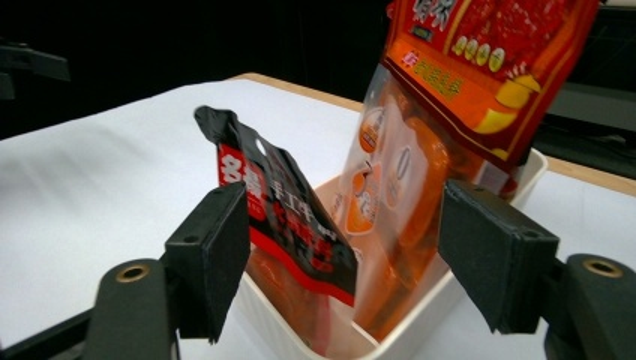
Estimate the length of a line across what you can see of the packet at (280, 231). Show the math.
Real size ≈ 14.5 cm
Edges: (200, 107), (349, 337)
Size in the image = √((349 − 200)² + (337 − 107)²) = 274 px
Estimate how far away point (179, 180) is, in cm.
39.9
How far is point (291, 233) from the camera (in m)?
0.153
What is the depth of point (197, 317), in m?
0.068
